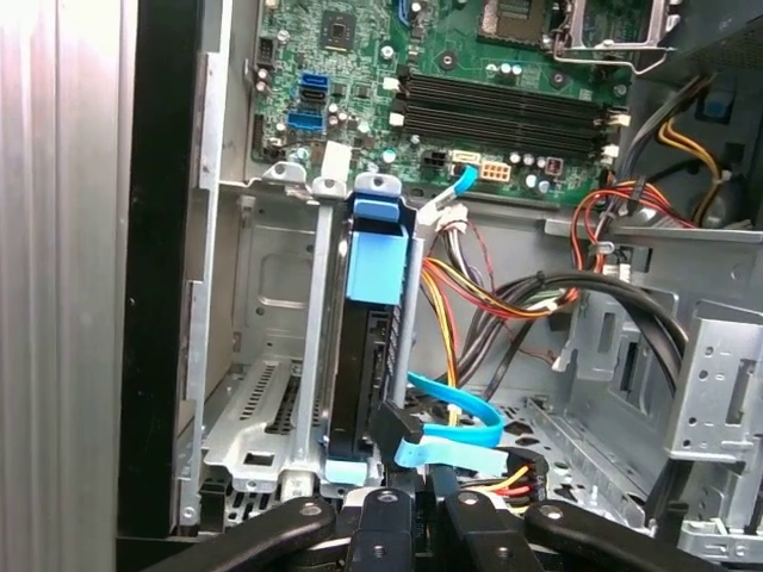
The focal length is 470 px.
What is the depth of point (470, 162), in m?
0.308
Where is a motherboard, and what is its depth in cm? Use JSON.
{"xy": [433, 88], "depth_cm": 30.0}
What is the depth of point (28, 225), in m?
0.318
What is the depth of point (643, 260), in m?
0.284
